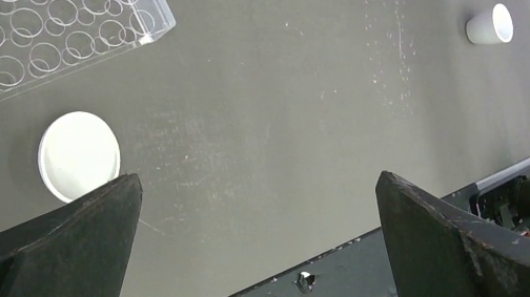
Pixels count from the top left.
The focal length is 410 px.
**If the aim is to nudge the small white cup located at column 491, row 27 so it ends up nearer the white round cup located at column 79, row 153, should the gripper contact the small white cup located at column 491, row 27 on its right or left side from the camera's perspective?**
right

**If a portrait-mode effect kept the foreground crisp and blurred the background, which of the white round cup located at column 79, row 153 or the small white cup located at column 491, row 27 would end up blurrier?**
the small white cup

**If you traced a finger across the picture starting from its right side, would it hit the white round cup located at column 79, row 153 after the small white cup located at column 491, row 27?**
yes

